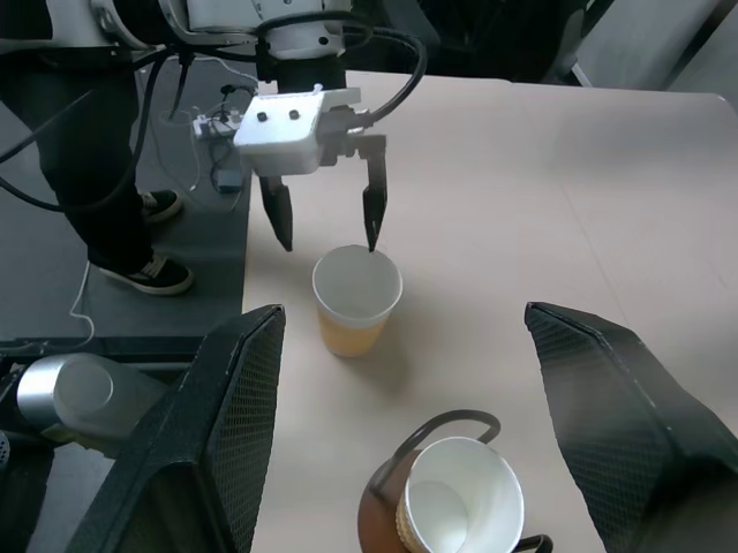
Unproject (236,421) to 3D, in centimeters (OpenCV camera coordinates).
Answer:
(-1.9, 2.2, 6.9)

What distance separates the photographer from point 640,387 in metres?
0.066

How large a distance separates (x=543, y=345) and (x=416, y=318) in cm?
33.6

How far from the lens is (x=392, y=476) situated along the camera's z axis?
13.65 inches

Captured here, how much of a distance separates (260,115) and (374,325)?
17.2 centimetres

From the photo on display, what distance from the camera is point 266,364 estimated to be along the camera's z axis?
87 mm

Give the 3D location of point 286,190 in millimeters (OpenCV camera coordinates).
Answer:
(-59, -66, 349)

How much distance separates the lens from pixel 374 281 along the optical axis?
0.378 metres

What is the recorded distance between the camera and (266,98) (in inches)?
10.56

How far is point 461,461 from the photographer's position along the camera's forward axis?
0.979 ft

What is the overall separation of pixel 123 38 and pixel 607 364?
34.7 centimetres

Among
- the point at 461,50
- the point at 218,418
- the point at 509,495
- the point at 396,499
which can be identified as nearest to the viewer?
the point at 218,418

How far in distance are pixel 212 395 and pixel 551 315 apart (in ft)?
0.218

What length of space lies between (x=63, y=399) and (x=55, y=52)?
0.920 ft

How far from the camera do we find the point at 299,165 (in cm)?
25.6

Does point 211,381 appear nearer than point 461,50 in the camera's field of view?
Yes

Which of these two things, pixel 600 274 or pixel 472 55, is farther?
pixel 472 55

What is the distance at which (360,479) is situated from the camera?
344 mm

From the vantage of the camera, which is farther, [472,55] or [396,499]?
[472,55]

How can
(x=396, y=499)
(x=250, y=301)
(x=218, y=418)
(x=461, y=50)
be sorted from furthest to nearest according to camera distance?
(x=461, y=50) > (x=250, y=301) > (x=396, y=499) > (x=218, y=418)

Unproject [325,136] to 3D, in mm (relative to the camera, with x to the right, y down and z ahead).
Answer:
(-21, -80, 257)

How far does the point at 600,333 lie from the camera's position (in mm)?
77

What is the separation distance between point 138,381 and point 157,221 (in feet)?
3.307
